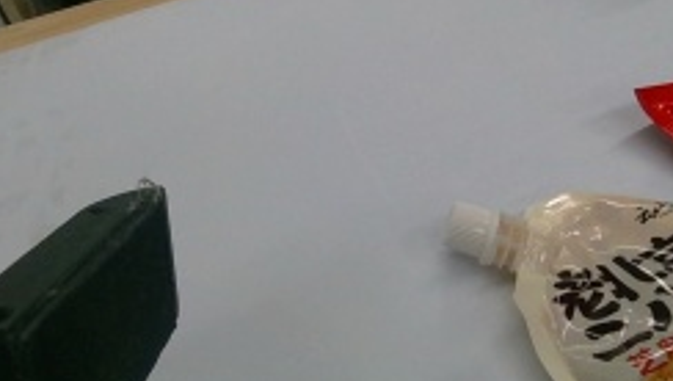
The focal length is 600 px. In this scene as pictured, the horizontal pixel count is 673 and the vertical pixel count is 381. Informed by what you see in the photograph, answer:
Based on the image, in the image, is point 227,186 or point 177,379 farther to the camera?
point 227,186

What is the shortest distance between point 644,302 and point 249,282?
13.6 centimetres

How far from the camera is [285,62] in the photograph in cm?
33.4

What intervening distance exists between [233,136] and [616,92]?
18.6 cm

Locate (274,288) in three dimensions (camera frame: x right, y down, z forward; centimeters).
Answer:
(-2.2, 3.6, 22.2)

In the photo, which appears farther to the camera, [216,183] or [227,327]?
[216,183]

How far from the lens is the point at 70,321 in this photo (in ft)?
0.226

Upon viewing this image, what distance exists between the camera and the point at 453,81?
30.2 centimetres

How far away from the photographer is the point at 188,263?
236mm

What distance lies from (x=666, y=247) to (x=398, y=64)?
0.167m

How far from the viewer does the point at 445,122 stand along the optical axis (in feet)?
0.913

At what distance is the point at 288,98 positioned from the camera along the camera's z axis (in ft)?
1.013

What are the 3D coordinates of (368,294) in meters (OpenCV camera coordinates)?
(0.012, 0.037, 0.214)

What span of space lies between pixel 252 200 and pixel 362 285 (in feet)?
0.220

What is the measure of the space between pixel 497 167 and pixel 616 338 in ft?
0.308

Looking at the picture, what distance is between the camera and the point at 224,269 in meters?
0.231

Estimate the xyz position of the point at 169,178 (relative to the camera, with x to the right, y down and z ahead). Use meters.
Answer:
(-0.075, -0.006, 0.275)

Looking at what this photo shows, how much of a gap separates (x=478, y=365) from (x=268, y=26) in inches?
9.90

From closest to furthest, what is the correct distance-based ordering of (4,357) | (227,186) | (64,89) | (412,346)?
(4,357)
(412,346)
(227,186)
(64,89)

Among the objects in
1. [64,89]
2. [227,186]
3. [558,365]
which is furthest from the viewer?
[64,89]

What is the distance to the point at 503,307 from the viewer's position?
0.664ft

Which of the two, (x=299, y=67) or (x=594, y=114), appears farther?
(x=299, y=67)

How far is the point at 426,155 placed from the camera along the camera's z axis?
0.263 metres
